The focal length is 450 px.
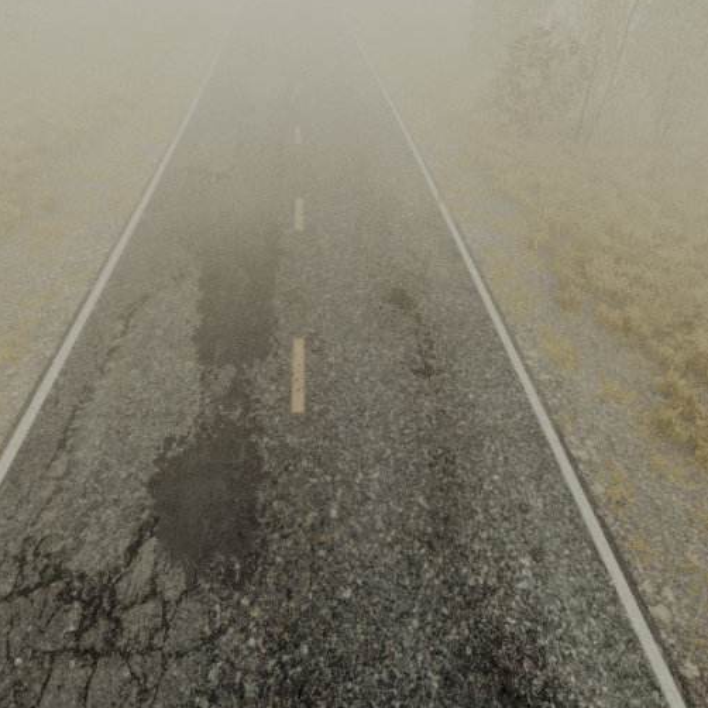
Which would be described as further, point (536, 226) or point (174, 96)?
point (174, 96)

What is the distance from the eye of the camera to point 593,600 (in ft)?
16.4

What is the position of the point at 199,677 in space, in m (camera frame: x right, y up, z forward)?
(-1.40, -2.95, 4.45)

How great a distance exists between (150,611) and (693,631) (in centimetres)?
578

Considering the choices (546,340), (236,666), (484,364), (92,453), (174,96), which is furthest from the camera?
(174,96)

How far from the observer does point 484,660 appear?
4569 mm

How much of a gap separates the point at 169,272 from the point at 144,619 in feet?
19.6

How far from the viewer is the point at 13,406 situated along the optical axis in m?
6.78

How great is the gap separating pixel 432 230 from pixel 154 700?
9215 millimetres

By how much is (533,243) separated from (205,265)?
7308 millimetres

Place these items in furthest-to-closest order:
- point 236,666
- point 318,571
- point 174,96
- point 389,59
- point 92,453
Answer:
1. point 389,59
2. point 174,96
3. point 92,453
4. point 318,571
5. point 236,666

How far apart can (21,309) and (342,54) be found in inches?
816

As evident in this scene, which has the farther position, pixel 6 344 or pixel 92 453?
pixel 6 344

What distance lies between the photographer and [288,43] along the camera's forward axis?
2298 cm

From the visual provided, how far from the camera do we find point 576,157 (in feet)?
47.0

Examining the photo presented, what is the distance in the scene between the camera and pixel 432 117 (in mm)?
16442

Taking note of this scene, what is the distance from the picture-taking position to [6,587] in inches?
198

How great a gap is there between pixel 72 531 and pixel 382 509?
3.51m

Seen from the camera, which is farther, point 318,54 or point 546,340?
point 318,54

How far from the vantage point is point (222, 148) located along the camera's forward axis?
42.7 feet

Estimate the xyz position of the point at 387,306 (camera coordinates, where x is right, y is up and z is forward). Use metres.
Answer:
(0.64, 0.89, 8.25)

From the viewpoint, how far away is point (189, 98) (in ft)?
54.0
